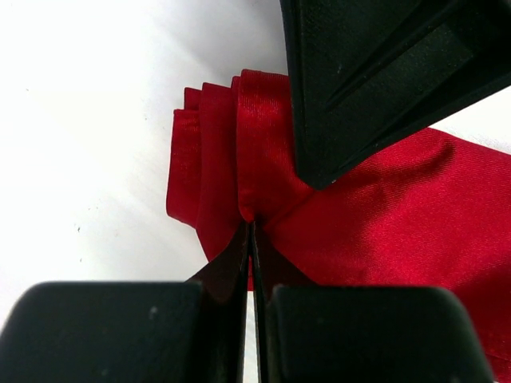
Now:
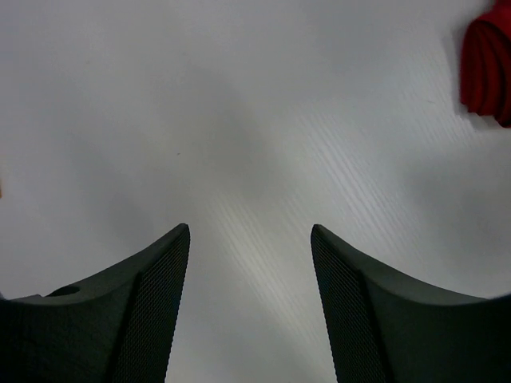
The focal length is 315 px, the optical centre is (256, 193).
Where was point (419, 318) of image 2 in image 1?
on the gripper
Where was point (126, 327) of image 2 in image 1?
on the gripper
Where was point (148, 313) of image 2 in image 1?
on the gripper
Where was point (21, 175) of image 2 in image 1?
out of view
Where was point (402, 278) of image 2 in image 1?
on the gripper
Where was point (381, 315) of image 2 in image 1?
on the gripper
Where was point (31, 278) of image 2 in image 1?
out of view
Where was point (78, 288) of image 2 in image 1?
on the gripper
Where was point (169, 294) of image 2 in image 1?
on the gripper
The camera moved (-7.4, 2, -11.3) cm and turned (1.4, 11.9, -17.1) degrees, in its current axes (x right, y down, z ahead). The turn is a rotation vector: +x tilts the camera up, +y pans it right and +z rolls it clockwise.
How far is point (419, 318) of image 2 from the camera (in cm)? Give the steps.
Same point in image 1: it moves with the camera, so can't triangulate
Estimated depth ≈ 5.5 cm
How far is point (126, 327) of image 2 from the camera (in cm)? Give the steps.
Same point in image 1: it moves with the camera, so can't triangulate
Estimated depth ≈ 7.7 cm
